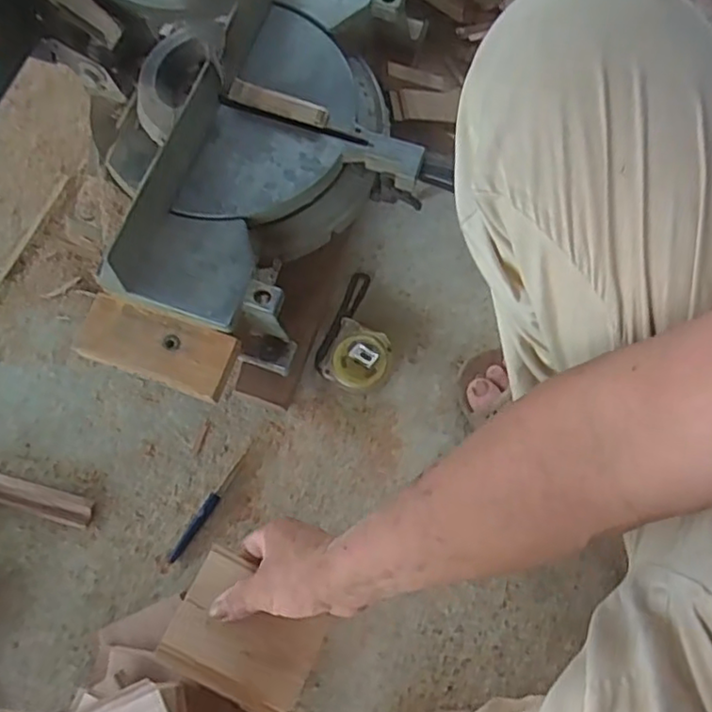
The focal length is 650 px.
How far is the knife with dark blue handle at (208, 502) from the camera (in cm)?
62.0
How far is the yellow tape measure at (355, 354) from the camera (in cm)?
65.7
